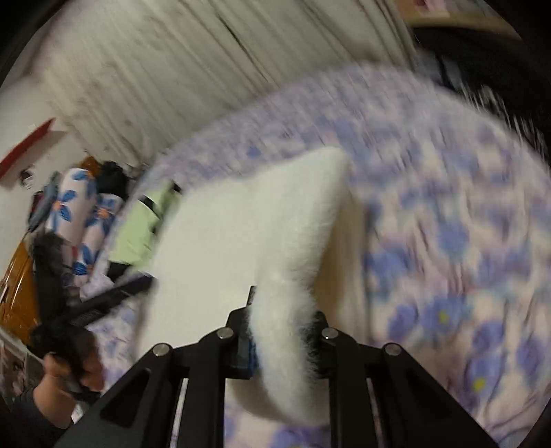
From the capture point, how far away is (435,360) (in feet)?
0.365

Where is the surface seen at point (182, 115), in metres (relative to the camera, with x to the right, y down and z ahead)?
(-0.630, -0.814, 1.142)

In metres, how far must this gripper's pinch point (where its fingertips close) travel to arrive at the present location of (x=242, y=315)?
0.041

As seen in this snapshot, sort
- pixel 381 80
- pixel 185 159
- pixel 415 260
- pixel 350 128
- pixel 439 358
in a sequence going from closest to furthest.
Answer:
pixel 439 358, pixel 415 260, pixel 350 128, pixel 381 80, pixel 185 159

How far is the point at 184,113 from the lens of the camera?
1.132m

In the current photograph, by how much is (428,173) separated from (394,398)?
11.40 inches

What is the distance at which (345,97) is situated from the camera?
496mm

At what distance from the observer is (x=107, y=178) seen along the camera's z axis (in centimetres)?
98.3

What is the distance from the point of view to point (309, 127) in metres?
0.463

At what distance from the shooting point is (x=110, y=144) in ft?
3.607

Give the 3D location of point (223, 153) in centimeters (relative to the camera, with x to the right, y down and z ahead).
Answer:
(-16.8, -26.7, 62.0)

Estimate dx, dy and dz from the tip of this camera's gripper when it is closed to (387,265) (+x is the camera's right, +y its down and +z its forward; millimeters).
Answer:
(112, -7, 65)

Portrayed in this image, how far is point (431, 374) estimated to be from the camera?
10.5 centimetres

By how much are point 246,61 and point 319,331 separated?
1.330 metres

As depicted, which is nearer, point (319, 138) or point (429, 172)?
point (429, 172)

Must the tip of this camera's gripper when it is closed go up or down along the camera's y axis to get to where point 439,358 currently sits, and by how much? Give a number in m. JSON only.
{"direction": "down", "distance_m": 0.061}

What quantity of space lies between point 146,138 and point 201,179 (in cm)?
110.0

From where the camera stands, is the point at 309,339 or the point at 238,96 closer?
the point at 309,339

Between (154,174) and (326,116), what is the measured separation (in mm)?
1018

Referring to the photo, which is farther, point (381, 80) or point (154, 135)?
point (154, 135)

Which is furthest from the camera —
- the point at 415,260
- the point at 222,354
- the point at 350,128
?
the point at 350,128

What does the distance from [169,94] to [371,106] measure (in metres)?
1.258

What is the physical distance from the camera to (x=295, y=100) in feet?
2.145

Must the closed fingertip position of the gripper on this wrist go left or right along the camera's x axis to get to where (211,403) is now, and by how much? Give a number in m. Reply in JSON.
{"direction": "left", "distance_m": 0.019}

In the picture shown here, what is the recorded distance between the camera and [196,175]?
0.610m

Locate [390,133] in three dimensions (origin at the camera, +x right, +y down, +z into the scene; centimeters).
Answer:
(21.4, -19.5, 31.9)

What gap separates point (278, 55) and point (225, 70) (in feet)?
1.048
